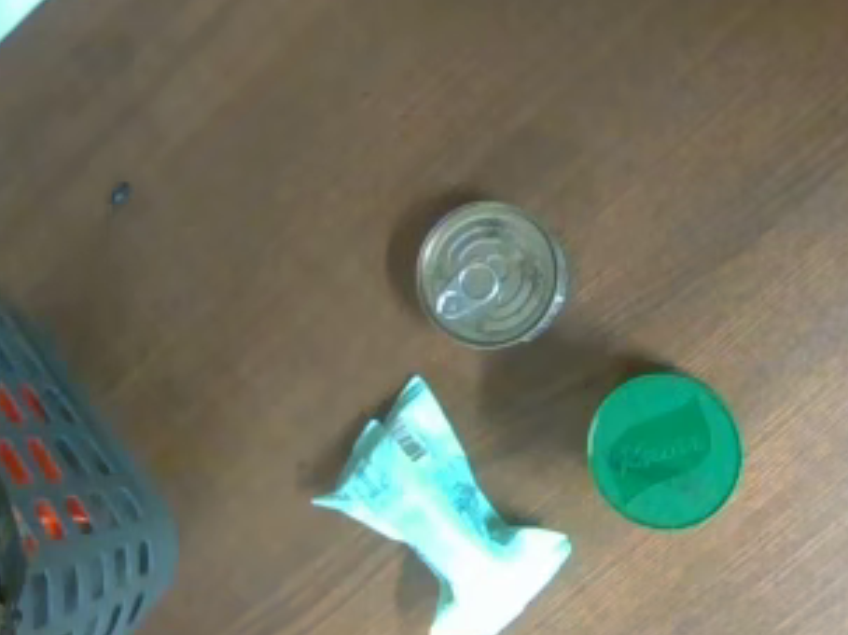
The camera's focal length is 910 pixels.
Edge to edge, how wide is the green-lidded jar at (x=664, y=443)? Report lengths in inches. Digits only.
2.5
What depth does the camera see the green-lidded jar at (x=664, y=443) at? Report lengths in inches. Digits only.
15.3
